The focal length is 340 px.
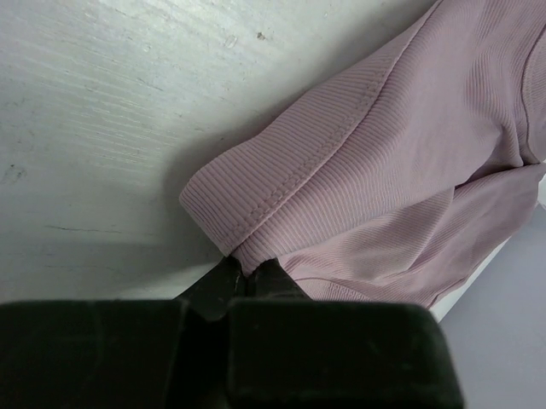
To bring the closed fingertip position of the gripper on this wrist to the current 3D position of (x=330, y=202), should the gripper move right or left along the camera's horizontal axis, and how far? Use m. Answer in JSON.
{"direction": "right", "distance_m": 0.028}

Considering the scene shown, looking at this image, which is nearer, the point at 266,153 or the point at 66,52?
the point at 66,52

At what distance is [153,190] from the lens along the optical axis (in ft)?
0.350

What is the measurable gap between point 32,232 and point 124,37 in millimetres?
57

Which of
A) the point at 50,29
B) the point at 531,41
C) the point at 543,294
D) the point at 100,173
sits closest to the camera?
the point at 50,29

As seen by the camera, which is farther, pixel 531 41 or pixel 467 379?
pixel 467 379

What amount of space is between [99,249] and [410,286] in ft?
0.773

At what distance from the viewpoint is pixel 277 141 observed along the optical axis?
0.380 ft

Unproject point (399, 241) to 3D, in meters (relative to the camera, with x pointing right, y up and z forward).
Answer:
(0.083, -0.021, 0.208)

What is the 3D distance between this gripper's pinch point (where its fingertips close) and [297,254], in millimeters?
23

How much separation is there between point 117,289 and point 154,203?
1.48 inches

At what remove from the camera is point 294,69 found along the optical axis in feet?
0.370

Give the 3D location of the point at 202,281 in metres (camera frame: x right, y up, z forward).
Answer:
(-0.018, -0.021, 0.094)

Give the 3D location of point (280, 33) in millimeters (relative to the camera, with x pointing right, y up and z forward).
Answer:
(4, 53, 101)

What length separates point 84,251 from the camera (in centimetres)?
10.4

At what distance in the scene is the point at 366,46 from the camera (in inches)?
4.97

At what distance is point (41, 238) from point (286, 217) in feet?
0.238

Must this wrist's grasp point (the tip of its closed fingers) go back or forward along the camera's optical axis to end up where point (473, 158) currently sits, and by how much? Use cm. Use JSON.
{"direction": "forward", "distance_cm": 5.7}

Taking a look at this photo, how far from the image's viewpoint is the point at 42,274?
0.100 meters

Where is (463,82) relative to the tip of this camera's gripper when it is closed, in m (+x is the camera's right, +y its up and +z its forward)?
(0.109, 0.083, 0.025)

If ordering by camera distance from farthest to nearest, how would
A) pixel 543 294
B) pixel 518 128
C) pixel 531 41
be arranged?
1. pixel 543 294
2. pixel 518 128
3. pixel 531 41

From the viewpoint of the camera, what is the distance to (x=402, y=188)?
153 millimetres

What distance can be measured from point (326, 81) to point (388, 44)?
0.097 ft

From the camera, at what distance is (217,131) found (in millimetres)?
108

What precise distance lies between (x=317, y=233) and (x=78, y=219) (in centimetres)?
7.8

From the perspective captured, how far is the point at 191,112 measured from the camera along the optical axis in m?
0.099

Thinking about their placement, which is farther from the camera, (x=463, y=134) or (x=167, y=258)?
(x=463, y=134)
